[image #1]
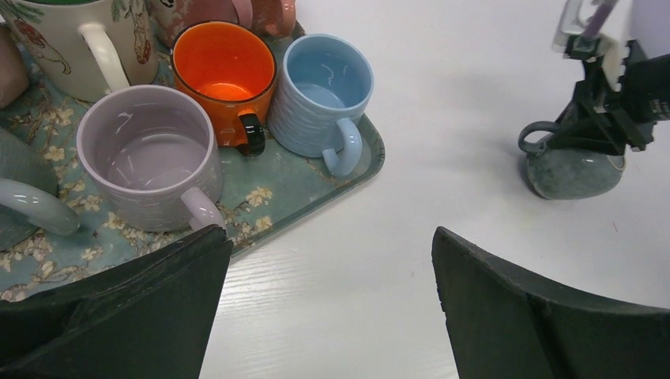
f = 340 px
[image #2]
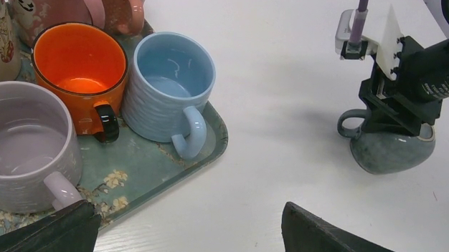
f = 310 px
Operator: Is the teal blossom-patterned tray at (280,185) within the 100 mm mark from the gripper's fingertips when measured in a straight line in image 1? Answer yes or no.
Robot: no
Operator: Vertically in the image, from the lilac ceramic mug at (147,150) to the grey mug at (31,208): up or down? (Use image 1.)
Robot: down
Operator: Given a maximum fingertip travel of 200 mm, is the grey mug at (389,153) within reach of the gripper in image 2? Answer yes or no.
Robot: no
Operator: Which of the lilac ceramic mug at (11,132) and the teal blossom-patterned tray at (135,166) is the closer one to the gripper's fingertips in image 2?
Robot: the teal blossom-patterned tray
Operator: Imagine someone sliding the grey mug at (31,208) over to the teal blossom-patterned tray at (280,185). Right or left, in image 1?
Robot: right
